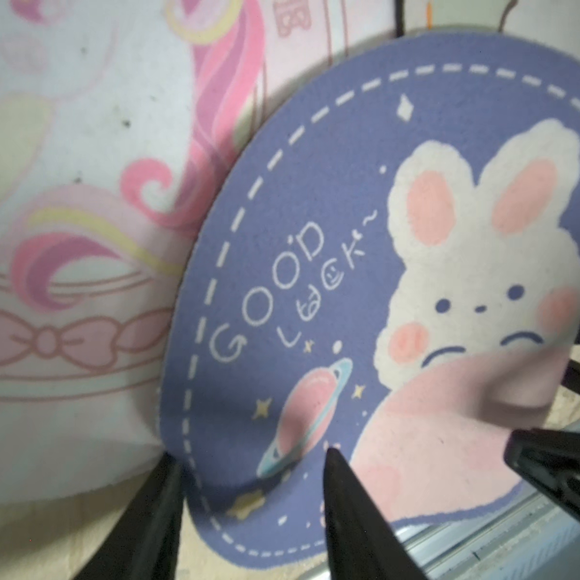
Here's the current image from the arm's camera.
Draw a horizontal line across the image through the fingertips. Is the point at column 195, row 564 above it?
no
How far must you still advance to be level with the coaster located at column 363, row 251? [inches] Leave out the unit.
0.8
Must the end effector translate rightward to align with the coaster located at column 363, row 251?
yes
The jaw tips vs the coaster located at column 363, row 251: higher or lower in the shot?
lower
